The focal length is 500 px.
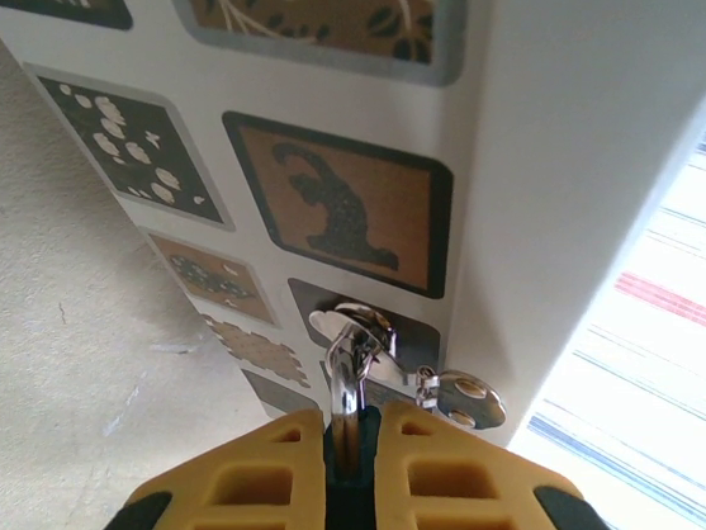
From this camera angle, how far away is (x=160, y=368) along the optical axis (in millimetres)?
178

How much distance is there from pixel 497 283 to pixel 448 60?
31mm

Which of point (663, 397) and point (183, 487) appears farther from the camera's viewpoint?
point (663, 397)

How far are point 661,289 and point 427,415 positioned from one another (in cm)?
70.7

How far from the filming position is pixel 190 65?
0.057 m

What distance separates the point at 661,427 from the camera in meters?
0.630

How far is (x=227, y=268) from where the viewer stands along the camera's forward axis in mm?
101

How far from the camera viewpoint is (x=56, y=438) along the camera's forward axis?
0.150m

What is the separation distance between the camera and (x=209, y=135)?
0.220 feet

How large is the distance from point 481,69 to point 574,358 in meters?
0.712

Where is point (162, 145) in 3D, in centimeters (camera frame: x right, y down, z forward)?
(-2.9, -1.8, 7.4)

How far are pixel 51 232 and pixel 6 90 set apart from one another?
0.116 ft

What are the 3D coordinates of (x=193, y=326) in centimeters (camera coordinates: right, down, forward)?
(-6.0, 2.3, 18.3)

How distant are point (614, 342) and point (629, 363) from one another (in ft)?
0.101

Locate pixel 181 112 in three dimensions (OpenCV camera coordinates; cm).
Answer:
(-2.3, -2.1, 6.5)

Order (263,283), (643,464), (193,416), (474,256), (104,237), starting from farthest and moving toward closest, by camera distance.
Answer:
(643,464) > (193,416) > (104,237) > (263,283) > (474,256)

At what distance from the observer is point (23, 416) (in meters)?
0.136

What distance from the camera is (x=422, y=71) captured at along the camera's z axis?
0.150 feet

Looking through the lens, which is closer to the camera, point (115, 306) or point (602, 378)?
point (115, 306)

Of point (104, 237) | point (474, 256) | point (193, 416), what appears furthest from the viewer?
point (193, 416)

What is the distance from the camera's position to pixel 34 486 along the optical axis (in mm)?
151

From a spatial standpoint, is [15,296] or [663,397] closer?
[15,296]

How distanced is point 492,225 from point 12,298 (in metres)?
0.116
